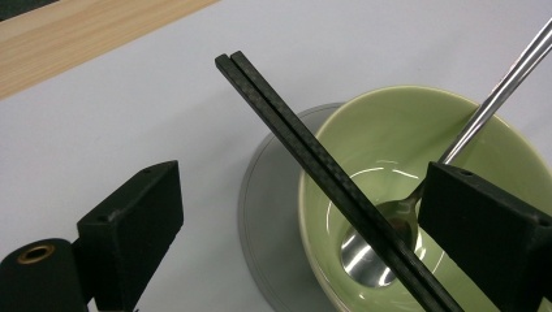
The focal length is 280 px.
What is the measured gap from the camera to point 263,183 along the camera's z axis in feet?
0.60

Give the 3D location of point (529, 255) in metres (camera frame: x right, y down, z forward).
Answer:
(0.055, 0.022, 0.061)

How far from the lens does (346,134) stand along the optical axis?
15.2 cm

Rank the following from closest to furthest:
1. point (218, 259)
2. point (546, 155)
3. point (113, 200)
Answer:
point (113, 200), point (218, 259), point (546, 155)

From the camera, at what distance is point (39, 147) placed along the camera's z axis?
18.6 centimetres

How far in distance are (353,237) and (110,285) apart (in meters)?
0.12

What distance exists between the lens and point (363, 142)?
16.4 centimetres

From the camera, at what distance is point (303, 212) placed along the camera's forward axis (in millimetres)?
113

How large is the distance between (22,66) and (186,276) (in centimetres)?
21.9

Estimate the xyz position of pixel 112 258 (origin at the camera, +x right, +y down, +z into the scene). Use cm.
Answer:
(-3.5, 2.2, 6.0)

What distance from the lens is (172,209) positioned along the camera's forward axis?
0.285 ft

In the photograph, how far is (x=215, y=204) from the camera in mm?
181

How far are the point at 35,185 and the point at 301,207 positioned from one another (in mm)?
174

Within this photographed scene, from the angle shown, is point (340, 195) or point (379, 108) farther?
point (379, 108)

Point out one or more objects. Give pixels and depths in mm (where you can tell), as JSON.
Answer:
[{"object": "chopsticks", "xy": [313, 156], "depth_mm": 116}, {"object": "metal spoon", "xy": [372, 254]}, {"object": "bowl", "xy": [417, 124], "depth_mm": 158}]

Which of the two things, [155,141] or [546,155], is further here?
[546,155]

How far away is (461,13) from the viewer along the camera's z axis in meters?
0.26

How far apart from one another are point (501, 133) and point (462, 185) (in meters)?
0.09
